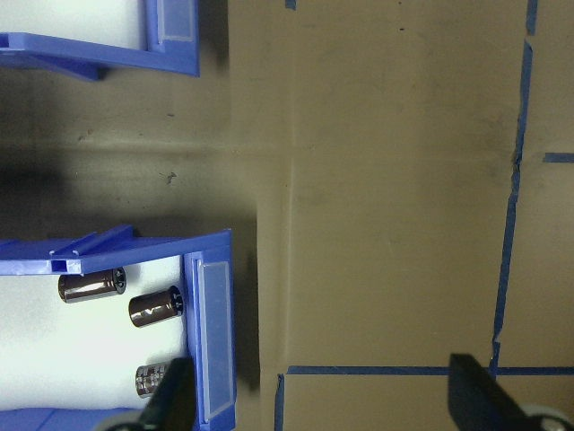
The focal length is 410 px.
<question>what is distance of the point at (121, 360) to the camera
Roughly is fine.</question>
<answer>422 millimetres.</answer>
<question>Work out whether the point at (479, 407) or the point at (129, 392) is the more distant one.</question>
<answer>The point at (129, 392).</answer>
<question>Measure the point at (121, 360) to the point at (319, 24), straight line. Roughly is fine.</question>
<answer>388 millimetres.</answer>
